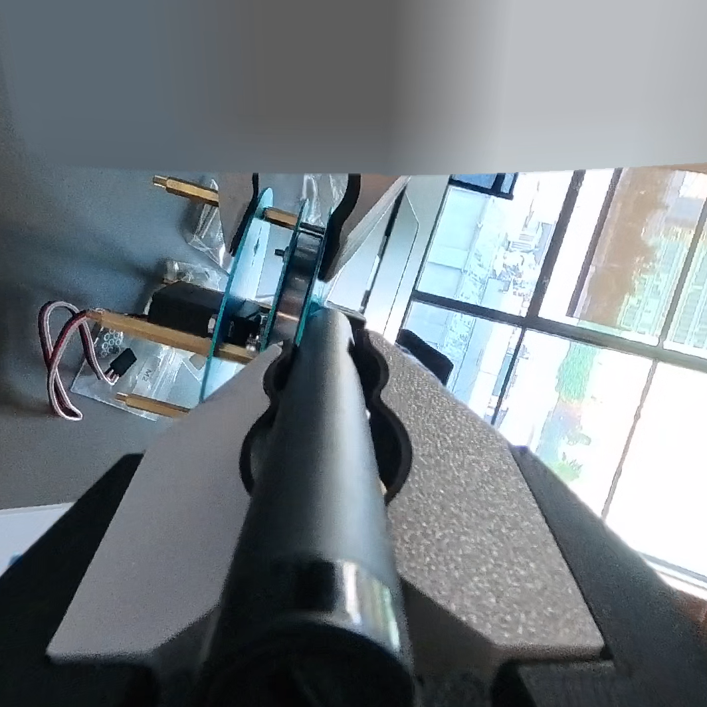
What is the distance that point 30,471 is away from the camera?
0.768ft

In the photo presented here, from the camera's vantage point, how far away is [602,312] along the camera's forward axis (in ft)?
11.434

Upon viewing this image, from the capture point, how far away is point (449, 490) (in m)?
0.085

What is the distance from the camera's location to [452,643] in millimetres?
64

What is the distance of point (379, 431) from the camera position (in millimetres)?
107

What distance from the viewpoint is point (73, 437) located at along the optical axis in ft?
0.830

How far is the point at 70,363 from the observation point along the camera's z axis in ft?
0.791

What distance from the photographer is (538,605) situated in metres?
0.068

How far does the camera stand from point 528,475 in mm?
89
